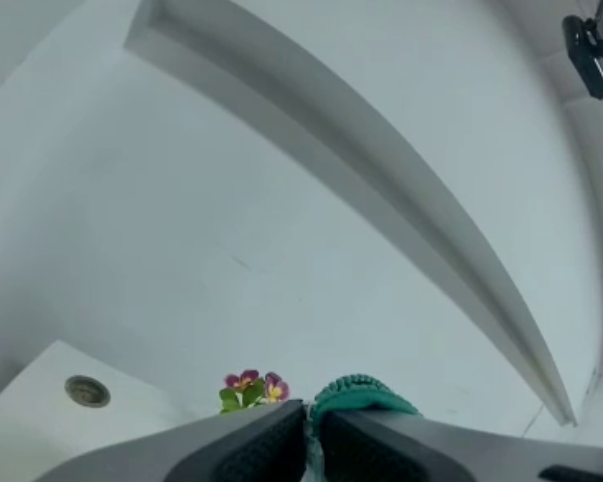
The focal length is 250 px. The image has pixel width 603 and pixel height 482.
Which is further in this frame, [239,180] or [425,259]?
[425,259]

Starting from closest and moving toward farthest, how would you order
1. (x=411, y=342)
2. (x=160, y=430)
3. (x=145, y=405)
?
(x=160, y=430) → (x=145, y=405) → (x=411, y=342)

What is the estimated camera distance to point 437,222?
0.762 meters

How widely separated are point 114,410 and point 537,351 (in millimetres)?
1878

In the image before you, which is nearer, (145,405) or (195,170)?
(145,405)

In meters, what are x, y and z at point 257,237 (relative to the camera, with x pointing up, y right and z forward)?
(0.009, -0.104, 0.589)

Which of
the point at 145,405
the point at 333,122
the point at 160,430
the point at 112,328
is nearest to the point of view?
the point at 160,430

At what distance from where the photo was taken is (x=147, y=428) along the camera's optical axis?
259mm

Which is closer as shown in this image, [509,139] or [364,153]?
[364,153]

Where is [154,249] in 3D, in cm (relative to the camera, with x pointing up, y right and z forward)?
(-1.1, -32.5, 50.8)

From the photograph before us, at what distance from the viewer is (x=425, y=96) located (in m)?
0.598

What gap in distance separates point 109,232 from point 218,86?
431 millimetres

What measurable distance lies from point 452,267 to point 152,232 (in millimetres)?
940

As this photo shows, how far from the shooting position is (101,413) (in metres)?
0.231

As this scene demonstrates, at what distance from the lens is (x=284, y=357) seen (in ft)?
1.937

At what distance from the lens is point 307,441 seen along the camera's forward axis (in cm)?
8.6

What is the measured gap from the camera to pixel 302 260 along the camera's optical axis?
2.047ft

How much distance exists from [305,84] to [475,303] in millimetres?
994

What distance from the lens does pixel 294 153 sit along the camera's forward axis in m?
0.631

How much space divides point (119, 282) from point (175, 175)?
0.878ft

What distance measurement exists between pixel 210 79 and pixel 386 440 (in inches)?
29.02

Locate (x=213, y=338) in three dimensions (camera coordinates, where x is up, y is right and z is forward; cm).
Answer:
(-22.3, -20.9, 53.5)

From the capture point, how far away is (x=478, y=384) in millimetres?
891
